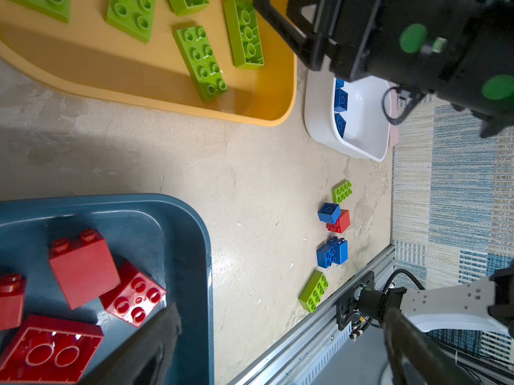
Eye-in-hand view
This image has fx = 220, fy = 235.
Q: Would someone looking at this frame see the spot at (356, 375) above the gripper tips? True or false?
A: False
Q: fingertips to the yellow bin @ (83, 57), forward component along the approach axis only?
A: 13.7 centimeters
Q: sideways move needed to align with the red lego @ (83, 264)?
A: 14.2 centimeters to the left
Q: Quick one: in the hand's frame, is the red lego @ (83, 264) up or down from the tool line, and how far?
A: 2.5 centimeters down
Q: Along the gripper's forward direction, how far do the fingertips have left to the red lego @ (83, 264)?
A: 5.8 centimeters
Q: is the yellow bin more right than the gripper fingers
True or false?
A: False
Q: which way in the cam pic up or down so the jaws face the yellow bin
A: Up
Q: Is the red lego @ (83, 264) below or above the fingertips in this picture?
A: Above
